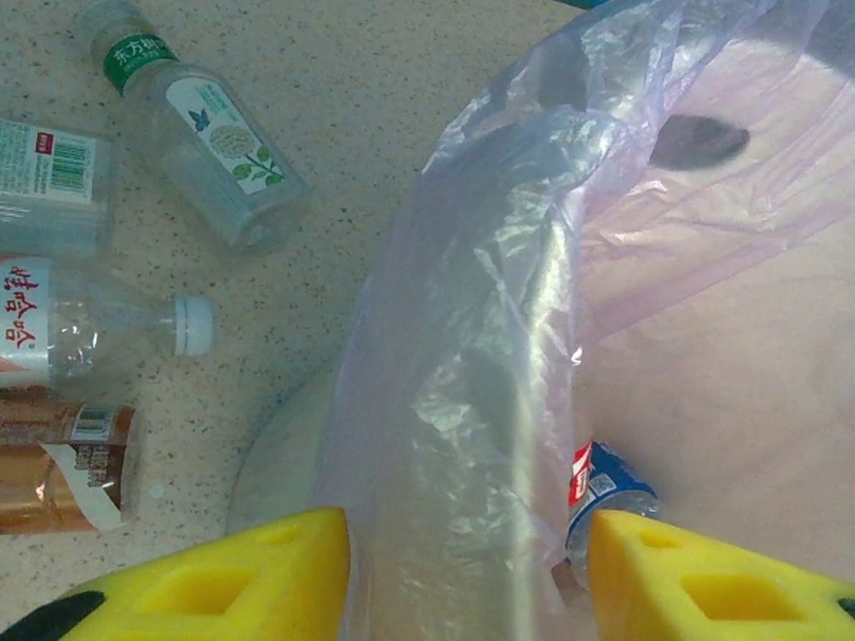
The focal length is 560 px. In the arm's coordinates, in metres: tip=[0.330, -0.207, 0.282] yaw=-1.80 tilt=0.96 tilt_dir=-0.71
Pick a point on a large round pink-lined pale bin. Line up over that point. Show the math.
Large round pink-lined pale bin: at (474, 351)
Where the gripper would land: (203, 530)
Error right in the image ≈ -0.018 m (measured parallel to the ground, though from here the point appears right of the landing spot)
Error up in the image ≈ 0.021 m
Image right, in the arm's axes = (cos(yaw), sin(yaw)) = (cos(-1.80), sin(-1.80)) = (-0.227, -0.974)
Image up, in the arm's axes = (-sin(yaw), cos(yaw)) = (0.974, -0.227)
Move = error right × image right + error up × image up = -0.018 × (-0.227, -0.974) + 0.021 × (0.974, -0.227) = (0.025, 0.013) m
Goal = tip + move = (0.330, -0.207) + (0.025, 0.013) = (0.355, -0.194) m
Length of the move = √(0.025² + 0.013²) = 0.028 m
Lined up already (within 0.02 m)? 0.028 ≥ 0.02, so no
